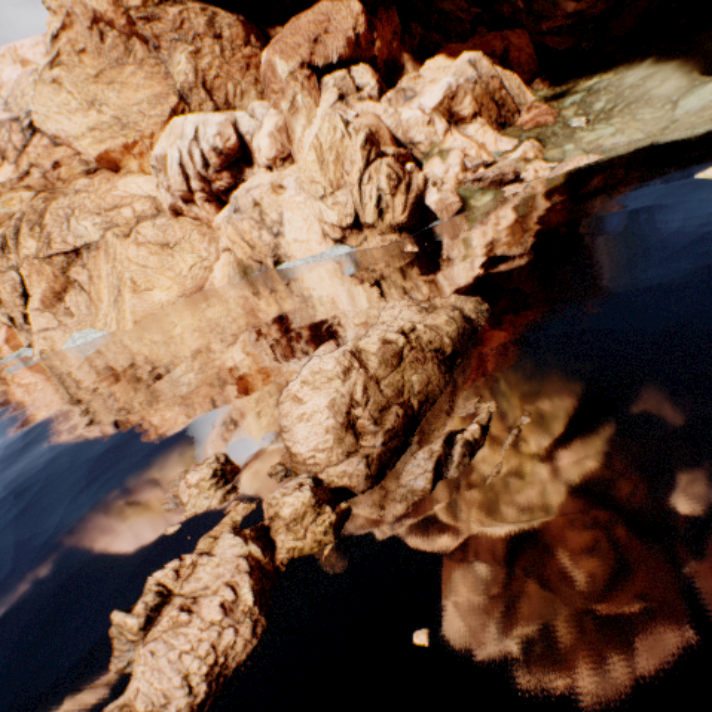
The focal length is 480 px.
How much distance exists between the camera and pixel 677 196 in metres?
19.0

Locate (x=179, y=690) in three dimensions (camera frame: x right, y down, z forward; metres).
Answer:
(-2.96, 5.62, 7.82)

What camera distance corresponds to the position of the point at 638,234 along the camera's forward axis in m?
17.4

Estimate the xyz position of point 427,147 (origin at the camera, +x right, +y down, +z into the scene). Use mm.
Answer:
(5164, -14929, 34799)

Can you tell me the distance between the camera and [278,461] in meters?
13.7

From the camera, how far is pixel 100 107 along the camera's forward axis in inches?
1919

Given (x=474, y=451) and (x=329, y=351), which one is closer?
(x=474, y=451)

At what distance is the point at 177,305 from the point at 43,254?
57.0 ft

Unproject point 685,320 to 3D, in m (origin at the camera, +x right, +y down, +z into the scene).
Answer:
(8.31, -0.87, 11.92)

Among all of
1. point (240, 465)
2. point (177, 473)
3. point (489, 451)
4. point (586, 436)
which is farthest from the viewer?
point (177, 473)

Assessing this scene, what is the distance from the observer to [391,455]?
11452 mm

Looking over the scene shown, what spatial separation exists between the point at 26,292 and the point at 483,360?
52.0m

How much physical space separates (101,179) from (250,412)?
153 ft

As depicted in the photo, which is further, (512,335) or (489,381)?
(512,335)

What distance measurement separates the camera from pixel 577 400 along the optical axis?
35.9ft

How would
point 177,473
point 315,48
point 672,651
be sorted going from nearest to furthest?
point 672,651, point 177,473, point 315,48

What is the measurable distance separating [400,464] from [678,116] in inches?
1167

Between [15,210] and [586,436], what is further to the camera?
[15,210]

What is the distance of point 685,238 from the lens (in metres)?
15.7

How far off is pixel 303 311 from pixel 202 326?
9673 mm

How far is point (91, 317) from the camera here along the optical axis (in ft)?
156

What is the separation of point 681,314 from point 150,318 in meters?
40.0

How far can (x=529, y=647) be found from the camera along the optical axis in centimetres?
671
